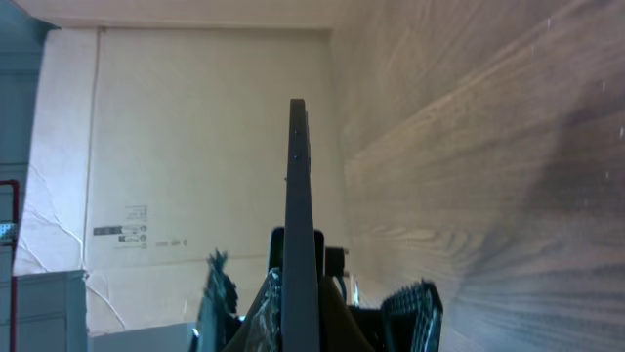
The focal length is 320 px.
From the lens, the point at (359,141) is about 68 centimeters away.
Measured from the camera, the farther of the point at (490,268) and the point at (176,139) is the point at (176,139).
The z-distance from the camera to the point at (170,233) is 77 centimeters.
Relative to the camera, the point at (615,133) sits at a depth of 19 centimeters.
From where the picture was taken, the point at (604,319) is about 21 centimeters away.
Looking through the camera, the point at (294,80) is about 86 centimeters away.
